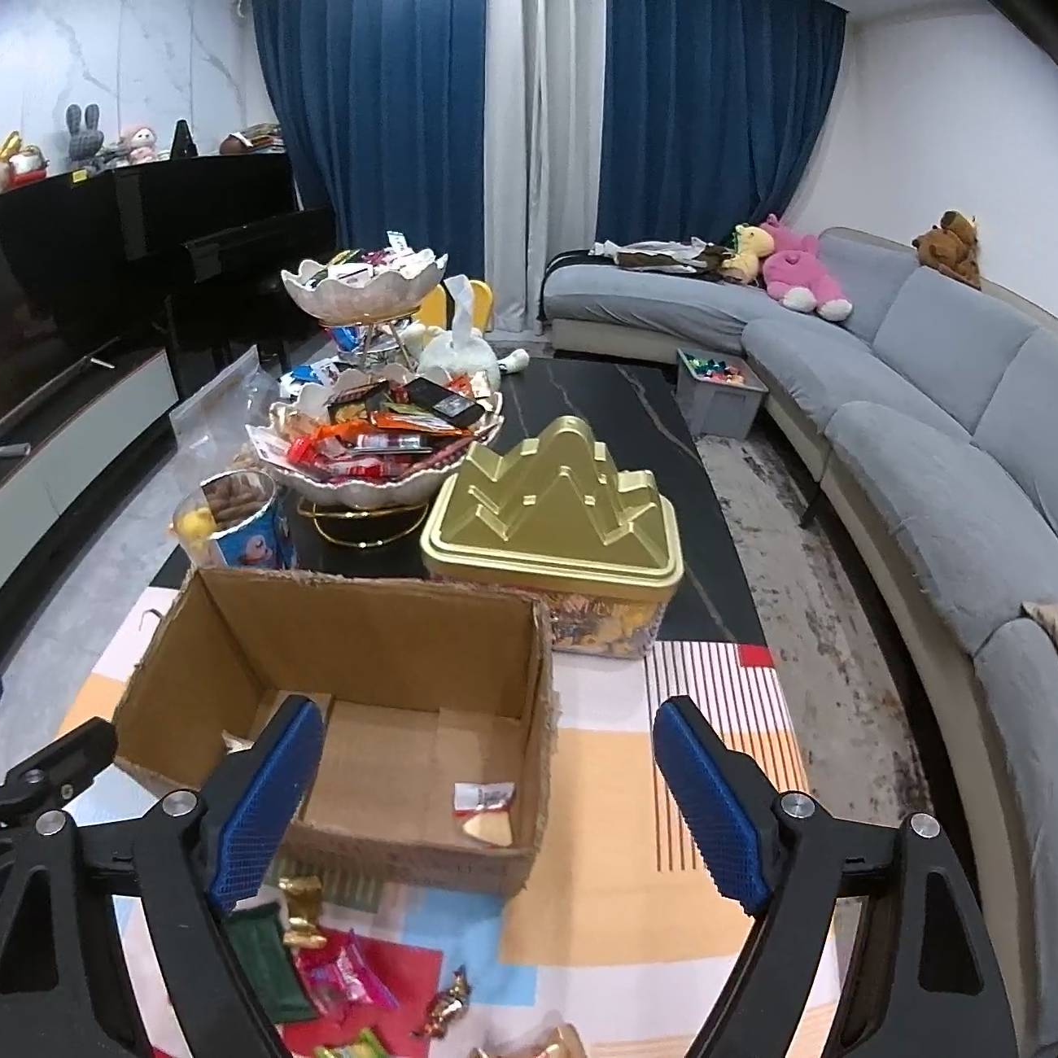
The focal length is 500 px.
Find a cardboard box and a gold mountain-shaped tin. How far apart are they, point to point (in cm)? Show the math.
Cardboard box: at (429, 681), depth ≈ 35.3 cm
Gold mountain-shaped tin: at (551, 519), depth ≈ 36.7 cm
Gap across the image ≈ 14.7 cm
Depth gap = 36.7 − 35.3 = 1.4 cm
Distance = √(gap across the image² + depth gap²) = √(14.7² + 1.4²) = 14.8 cm
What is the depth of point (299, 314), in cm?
189.1
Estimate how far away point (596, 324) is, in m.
1.658
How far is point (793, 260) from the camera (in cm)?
162.4
